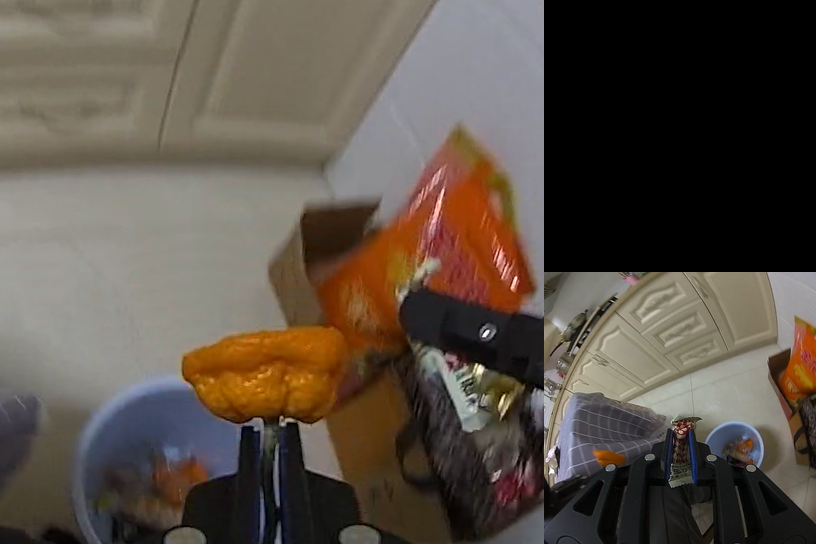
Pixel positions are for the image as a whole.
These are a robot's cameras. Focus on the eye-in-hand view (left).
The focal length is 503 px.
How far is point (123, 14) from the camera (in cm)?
64.7
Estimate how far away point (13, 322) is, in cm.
78.1
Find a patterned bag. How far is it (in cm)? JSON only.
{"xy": [480, 439], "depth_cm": 63.1}
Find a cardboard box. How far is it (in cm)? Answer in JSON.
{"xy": [374, 423], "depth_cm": 73.2}
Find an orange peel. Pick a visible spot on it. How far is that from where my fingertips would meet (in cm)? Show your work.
Where the fingertips would meet: at (261, 446), depth: about 13.1 cm
Orange peel: at (264, 371), depth: about 11.3 cm
Forward = object depth - fingertip depth = 11.3 - 13.1 = -1.8 cm
Right of the fingertips: about 0.1 cm
Down from the fingertips: about -2.2 cm
Total distance = sqrt(forward^2 + right^2 + down^2) = sqrt((-1.8)^2 + 0.1^2 + (-2.2)^2) = 2.8 cm
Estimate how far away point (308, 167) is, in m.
1.144
